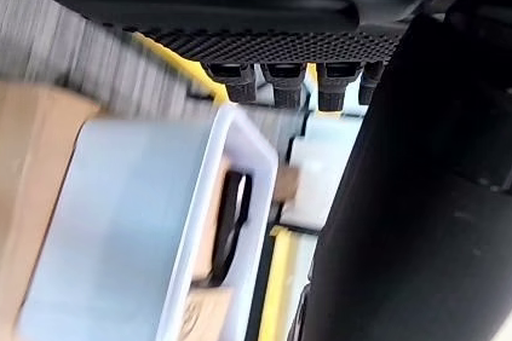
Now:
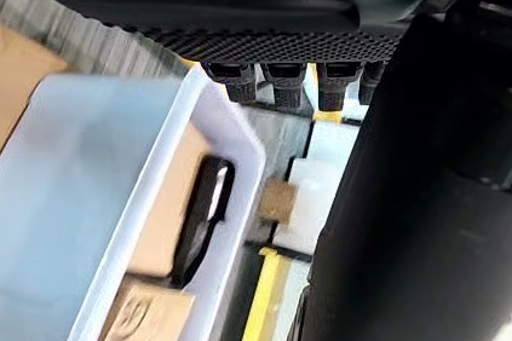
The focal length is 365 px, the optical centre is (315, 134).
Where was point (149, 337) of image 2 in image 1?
[202, 330]
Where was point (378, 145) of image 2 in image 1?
on the gripper
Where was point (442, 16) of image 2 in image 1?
on the gripper
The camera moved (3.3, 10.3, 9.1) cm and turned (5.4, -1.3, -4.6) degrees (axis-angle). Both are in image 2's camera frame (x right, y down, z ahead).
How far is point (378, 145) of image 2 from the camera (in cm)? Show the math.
Match in image 1: it moves with the camera, so can't triangulate
Depth by eye ≈ 5.9 cm
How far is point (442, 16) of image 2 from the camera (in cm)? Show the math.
Match in image 1: it moves with the camera, so can't triangulate
Depth by eye ≈ 5.7 cm
